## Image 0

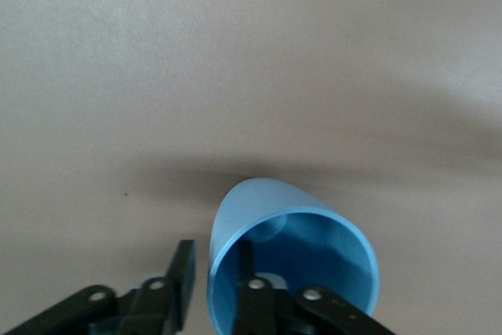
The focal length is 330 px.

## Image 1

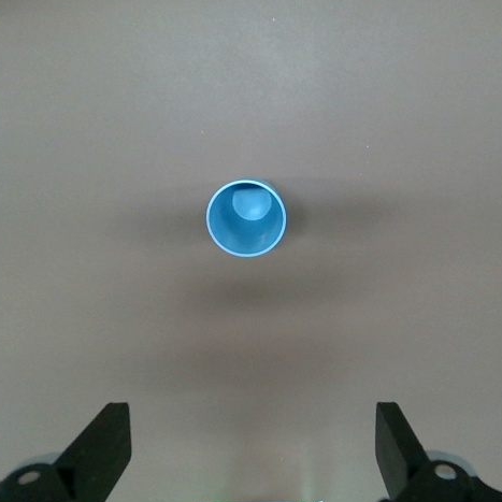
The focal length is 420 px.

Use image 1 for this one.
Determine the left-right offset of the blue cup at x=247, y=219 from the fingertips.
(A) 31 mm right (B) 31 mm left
B
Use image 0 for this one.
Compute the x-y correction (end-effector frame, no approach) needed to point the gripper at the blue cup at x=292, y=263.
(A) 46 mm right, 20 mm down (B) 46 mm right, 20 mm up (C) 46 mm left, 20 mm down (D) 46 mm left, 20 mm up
A
